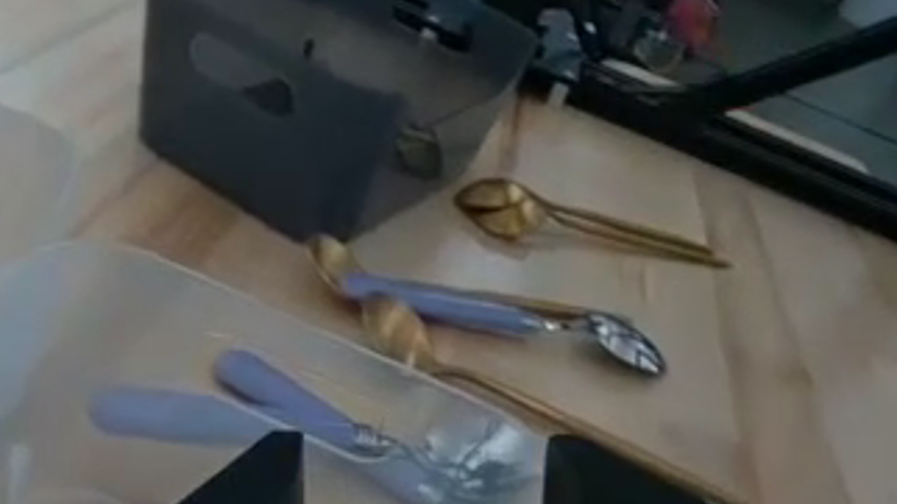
> If the lavender handle near (x=246, y=371) were pushed farther away from the gripper in the camera view, which side of the gripper would it end up on, right or left?
Options: left | right
left
> If the camera pans left, will the pale blue-grey handle near (x=176, y=416) drift toward the middle of the frame?
Options: yes | no
yes
> From the camera's view, which way would the lavender handle near (x=246, y=371) have to be slid to move it toward the gripper, left or right?
Options: left | right
right
